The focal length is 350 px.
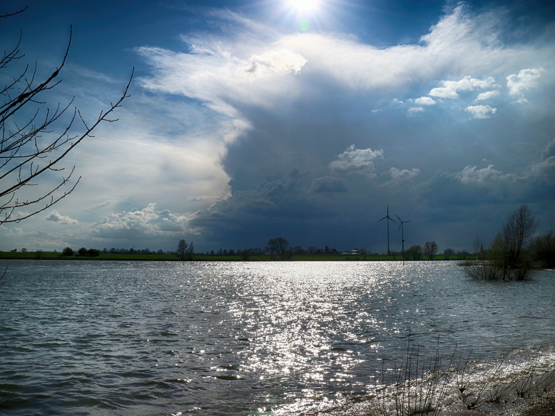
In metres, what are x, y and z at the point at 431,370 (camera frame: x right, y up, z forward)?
(6.02, -6.40, 13.56)

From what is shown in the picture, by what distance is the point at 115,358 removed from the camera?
1630 cm

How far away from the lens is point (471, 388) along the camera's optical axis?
10864 millimetres

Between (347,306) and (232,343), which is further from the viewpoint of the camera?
(347,306)

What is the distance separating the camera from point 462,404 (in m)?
9.42

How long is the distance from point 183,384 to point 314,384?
15.6ft

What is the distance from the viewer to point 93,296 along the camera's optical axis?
4273 cm

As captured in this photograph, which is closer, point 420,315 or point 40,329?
point 40,329

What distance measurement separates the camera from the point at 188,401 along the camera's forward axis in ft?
36.7

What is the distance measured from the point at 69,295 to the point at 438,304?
1687 inches

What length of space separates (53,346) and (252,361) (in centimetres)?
1121

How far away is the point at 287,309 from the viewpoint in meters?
32.1

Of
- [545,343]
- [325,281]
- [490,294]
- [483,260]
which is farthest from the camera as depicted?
[325,281]

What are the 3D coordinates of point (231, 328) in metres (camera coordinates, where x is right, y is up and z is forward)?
(-3.03, -7.97, 23.00)

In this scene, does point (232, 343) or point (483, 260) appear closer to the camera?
point (232, 343)

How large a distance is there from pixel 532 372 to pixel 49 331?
25.3 metres

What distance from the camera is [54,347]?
1835 cm

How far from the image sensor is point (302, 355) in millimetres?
16399

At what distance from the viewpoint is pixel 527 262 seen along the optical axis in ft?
210

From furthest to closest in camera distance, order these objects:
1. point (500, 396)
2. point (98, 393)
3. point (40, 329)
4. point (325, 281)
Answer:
point (325, 281)
point (40, 329)
point (98, 393)
point (500, 396)

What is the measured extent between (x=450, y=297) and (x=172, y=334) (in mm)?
33690

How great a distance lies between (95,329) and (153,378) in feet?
38.3

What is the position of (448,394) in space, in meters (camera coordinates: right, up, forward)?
(5.11, -5.61, 10.35)
